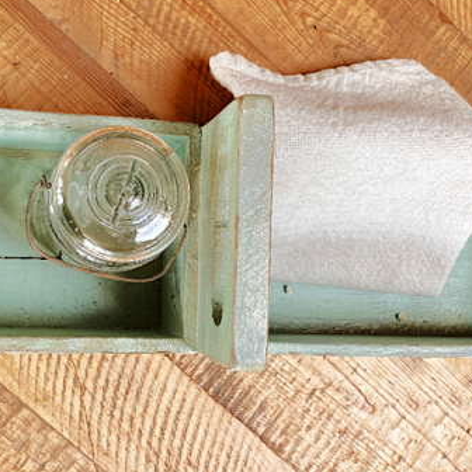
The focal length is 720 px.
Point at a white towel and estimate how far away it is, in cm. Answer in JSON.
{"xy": [370, 174], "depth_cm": 47.1}
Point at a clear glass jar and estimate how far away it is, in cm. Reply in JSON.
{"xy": [117, 200], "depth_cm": 40.8}
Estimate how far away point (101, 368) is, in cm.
50.5
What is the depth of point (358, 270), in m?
0.49
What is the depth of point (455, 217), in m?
0.48
